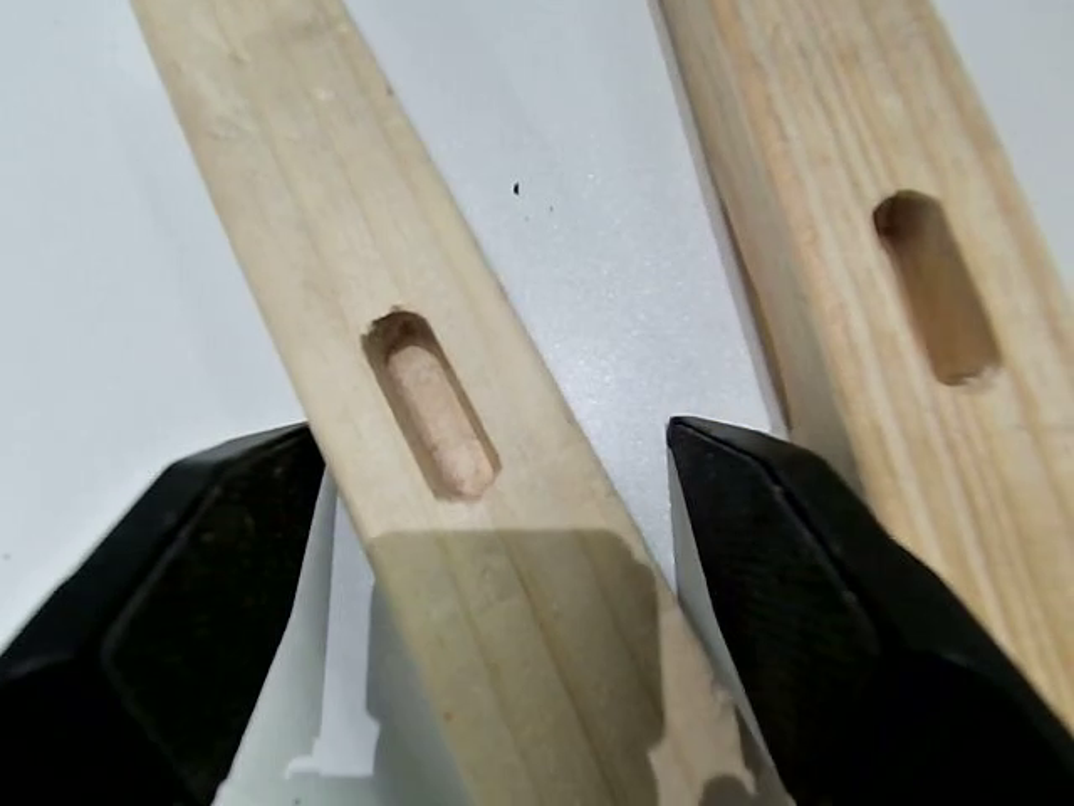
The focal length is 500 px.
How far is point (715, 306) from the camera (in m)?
0.109
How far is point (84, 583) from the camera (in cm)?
5.3
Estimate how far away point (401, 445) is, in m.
0.085
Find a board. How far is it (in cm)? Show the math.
Pixel: (573, 692)
Edge pixels: (321, 445), (536, 351)
Size in the image = √((536 - 321)² + (445 - 351)²) = 235 px
Real size ≈ 4.0 cm
Distance from the camera = focal length × real size / size in the image = 500 × 4.0 / 235 = 8.5 cm
